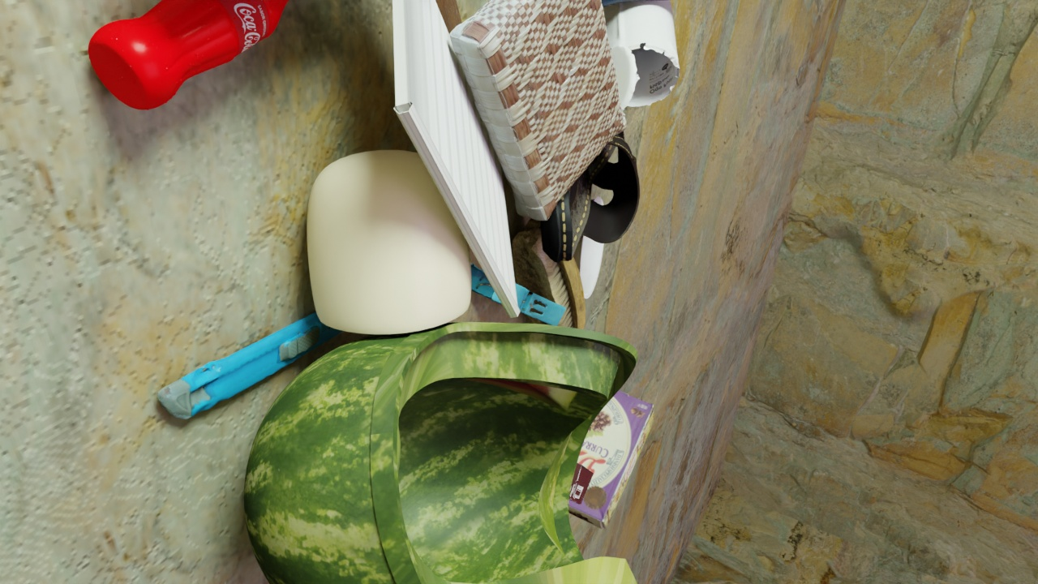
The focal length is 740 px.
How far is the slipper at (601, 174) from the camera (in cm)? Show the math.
Edge pixels: (635, 155), (548, 256)
True size across the line of sight ≈ 12.7 cm
Apparent size = √((635 − 548)² + (256 − 155)²) = 133 px
Depth = focal length × true size / apparent size = 740 × 12.7 / 133 = 70.7 cm
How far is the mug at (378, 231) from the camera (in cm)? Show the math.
Edge pixels: (388, 150), (388, 335)
True size across the line of sight ≈ 11.6 cm
Apparent size = 335 − 150 = 185 px
Depth = focal length × true size / apparent size = 740 × 11.6 / 185 = 46.4 cm
